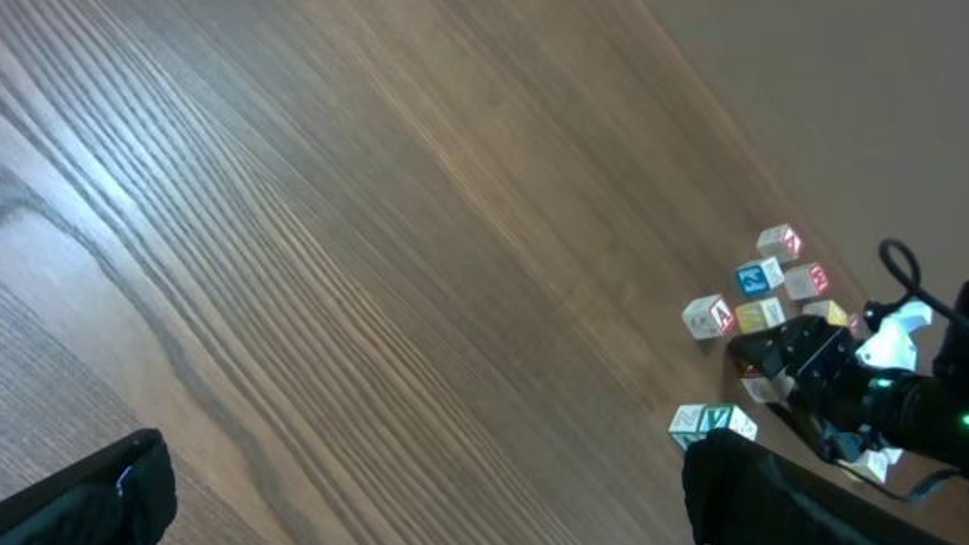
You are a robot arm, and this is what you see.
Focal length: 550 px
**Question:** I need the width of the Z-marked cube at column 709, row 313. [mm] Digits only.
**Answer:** 40

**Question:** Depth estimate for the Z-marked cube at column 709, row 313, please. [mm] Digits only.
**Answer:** 501

